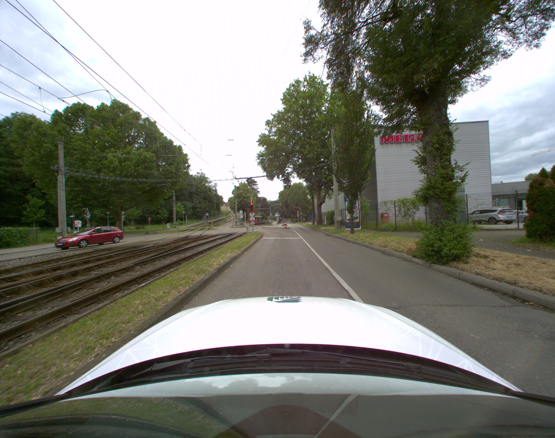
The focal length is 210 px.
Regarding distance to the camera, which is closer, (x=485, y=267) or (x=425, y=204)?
(x=485, y=267)

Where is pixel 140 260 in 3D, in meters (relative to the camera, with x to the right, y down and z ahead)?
(-5.76, 1.74, 8.51)

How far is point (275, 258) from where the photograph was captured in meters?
7.82

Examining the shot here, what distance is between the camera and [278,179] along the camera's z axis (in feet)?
85.0

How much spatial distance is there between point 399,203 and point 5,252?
30594 mm

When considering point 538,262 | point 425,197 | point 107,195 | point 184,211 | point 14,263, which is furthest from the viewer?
point 184,211

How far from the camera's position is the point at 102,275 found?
625 centimetres

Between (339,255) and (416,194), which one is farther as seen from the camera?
(339,255)

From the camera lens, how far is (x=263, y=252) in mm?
9288

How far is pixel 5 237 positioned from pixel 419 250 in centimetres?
2965

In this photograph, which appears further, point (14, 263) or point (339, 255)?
point (14, 263)

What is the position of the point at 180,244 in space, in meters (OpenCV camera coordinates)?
(-7.29, 1.94, 14.98)

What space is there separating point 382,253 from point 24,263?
53.0 ft

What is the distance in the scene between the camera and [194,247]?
43.3 feet

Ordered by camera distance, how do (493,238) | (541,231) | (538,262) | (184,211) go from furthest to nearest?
1. (184,211)
2. (493,238)
3. (541,231)
4. (538,262)

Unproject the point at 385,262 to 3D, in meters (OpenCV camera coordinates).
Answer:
(3.53, 1.51, 7.08)

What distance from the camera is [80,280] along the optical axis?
6352mm

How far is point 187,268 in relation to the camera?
19.8 ft

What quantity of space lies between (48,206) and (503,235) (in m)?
69.1

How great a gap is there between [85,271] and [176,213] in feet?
207

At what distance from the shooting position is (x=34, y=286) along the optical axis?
17.9 feet

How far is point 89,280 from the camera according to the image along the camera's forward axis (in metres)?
5.76

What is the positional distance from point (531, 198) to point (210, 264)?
12536mm
